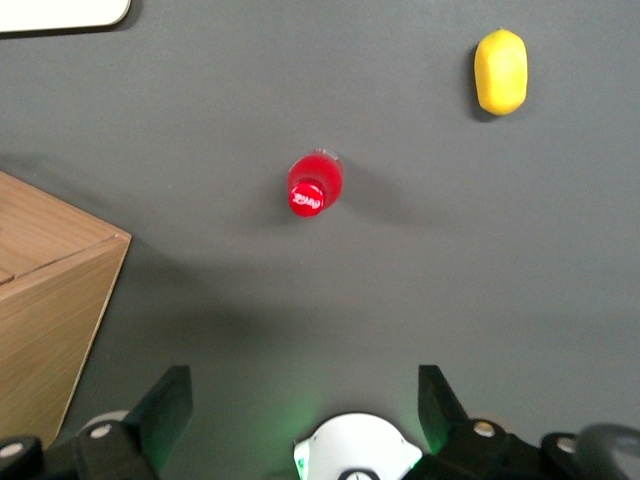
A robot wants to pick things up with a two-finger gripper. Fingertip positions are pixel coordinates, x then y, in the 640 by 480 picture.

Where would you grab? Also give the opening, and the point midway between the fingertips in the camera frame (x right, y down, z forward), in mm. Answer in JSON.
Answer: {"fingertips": [[287, 154], [332, 227]], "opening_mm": 70, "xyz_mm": [-12, -40, 314]}

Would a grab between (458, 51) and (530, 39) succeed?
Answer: Yes

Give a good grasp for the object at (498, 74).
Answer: [[461, 83], [528, 63]]

